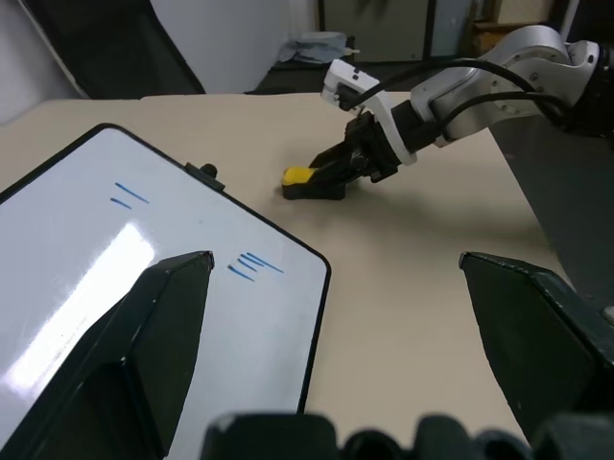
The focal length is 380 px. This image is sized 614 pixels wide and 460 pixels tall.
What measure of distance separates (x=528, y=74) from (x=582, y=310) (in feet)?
0.946

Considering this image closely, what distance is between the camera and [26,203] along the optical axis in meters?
0.202

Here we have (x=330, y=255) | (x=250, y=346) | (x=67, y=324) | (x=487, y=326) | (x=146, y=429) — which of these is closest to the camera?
(x=146, y=429)

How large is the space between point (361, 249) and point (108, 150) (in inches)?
8.30

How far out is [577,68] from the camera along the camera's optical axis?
0.912 ft

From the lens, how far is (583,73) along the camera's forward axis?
27.9 cm

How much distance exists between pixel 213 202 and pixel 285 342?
0.115 m

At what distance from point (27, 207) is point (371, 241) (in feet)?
0.827

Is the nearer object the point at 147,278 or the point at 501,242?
the point at 147,278

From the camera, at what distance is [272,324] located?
0.798 feet

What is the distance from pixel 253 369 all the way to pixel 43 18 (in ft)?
2.606

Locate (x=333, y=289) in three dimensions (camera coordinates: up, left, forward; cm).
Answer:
(-4.6, -2.1, 30.1)

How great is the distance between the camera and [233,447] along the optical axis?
0.048 metres

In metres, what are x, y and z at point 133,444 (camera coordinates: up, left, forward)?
(-0.036, 0.029, 0.064)

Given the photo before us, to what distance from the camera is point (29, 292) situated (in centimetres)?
17.7

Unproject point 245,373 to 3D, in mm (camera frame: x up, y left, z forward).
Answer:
(-80, 35, 213)

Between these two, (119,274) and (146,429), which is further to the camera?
(119,274)

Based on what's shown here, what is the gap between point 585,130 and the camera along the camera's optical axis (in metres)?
0.299

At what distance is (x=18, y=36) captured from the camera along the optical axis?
2.222 feet

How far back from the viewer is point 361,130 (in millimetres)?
356

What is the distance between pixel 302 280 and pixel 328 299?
29mm

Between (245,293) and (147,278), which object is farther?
(245,293)

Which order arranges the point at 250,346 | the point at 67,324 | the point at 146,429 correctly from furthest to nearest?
the point at 250,346, the point at 67,324, the point at 146,429
